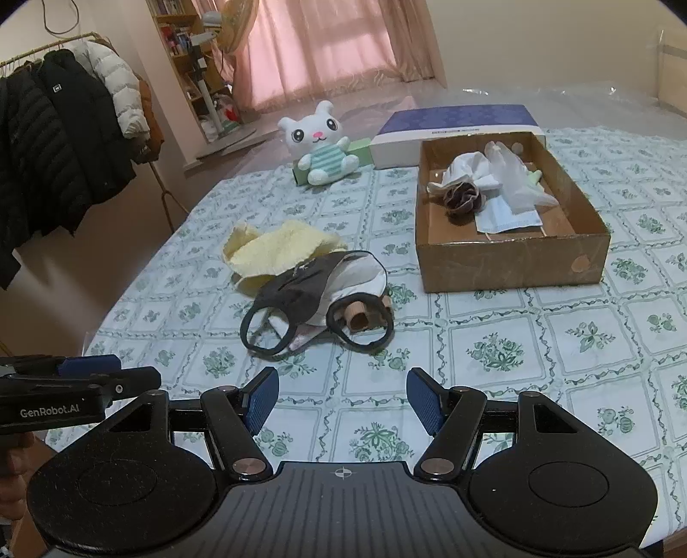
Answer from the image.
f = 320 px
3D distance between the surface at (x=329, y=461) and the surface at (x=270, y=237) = 31.8 centimeters
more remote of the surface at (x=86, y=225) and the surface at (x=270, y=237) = the surface at (x=86, y=225)
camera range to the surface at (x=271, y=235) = 46.2 centimeters
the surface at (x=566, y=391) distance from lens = 21.1 centimeters
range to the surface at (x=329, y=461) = 24.1 centimeters
